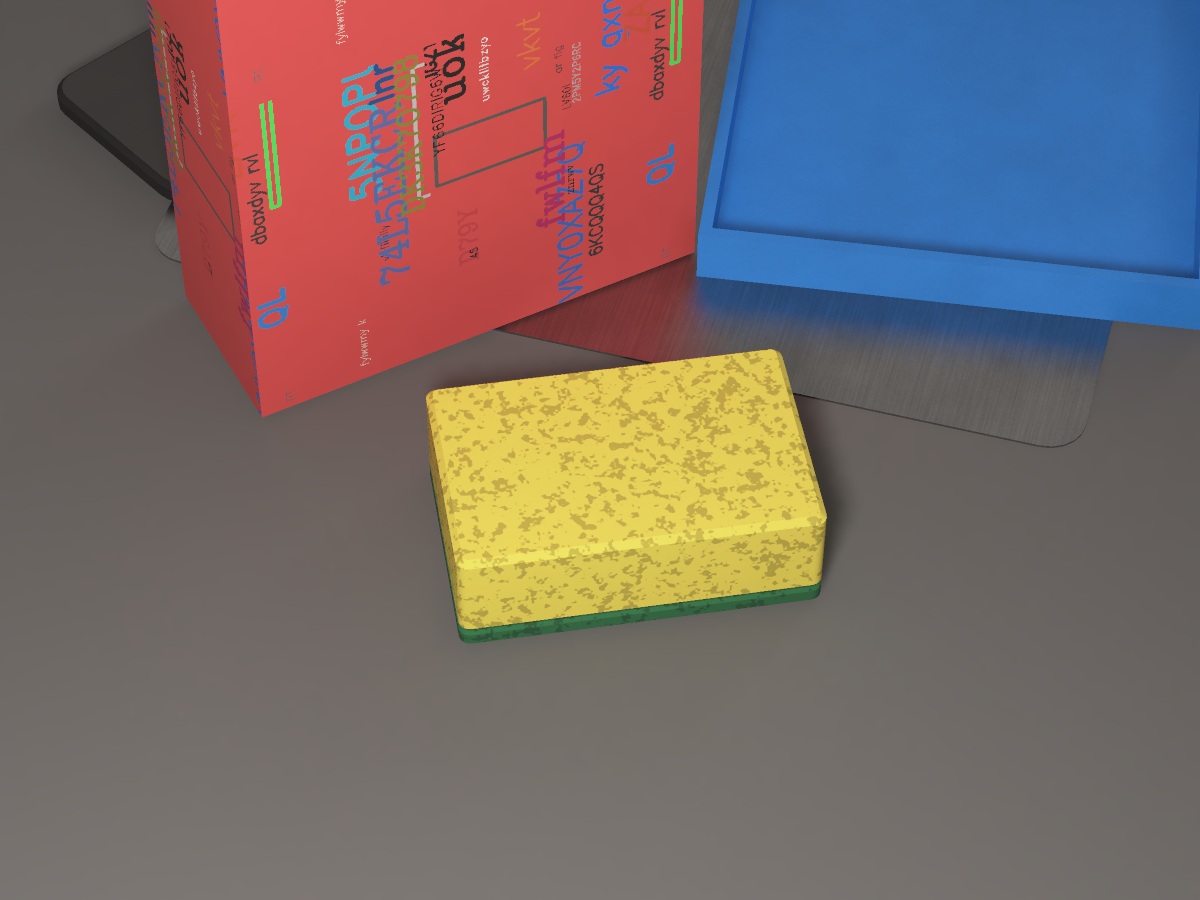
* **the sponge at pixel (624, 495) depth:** 96.5 centimeters.
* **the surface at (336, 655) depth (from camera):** 97.3 centimeters.
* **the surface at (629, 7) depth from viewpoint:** 98.7 centimeters.
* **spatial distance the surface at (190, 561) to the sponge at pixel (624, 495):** 13.8 centimeters.
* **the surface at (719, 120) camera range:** 109.9 centimeters.
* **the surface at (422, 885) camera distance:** 91.9 centimeters.
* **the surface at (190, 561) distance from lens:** 99.7 centimeters.
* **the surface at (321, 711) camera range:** 95.9 centimeters.
